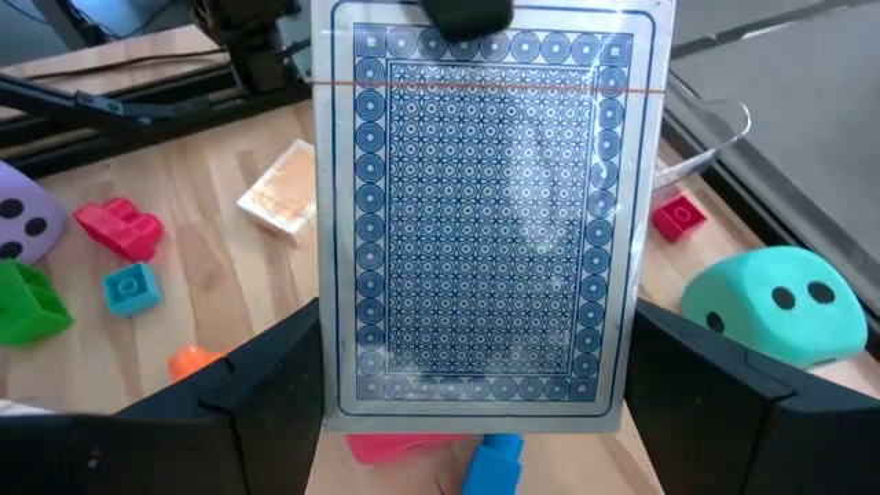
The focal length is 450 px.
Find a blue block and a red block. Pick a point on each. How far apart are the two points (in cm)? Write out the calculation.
Blue block: at (132, 294), depth ≈ 35.1 cm
Red block: at (127, 228), depth ≈ 37.2 cm
Offset across the image ≈ 5.6 cm
Depth offset = 37.2 − 35.1 = 2.1 cm
Total distance = √(offset across the image² + depth offset²) = √(5.6² + 2.1²) = 6.0 cm
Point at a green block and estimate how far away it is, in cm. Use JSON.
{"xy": [35, 316], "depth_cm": 33.0}
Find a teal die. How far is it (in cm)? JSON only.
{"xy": [772, 297], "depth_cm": 29.9}
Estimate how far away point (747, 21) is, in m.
2.052
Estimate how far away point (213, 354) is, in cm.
32.6
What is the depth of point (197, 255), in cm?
39.2
